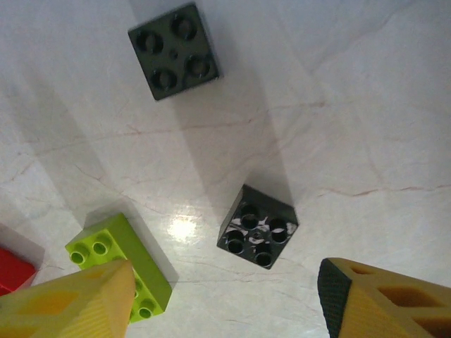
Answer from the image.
In 3D, how far are the fingertips from the red lego located at 17,274? Measure in meters. Reply in plain English.
Measured from the fingertips, the red lego located at 17,274 is 0.159 m away.
How far laterally do the gripper fingers have to travel to be aligned with the lime-green lego located at 108,241? Measure in meters. Reply in plain English.
Measured left/right from the fingertips, the lime-green lego located at 108,241 sits 0.064 m to the left.
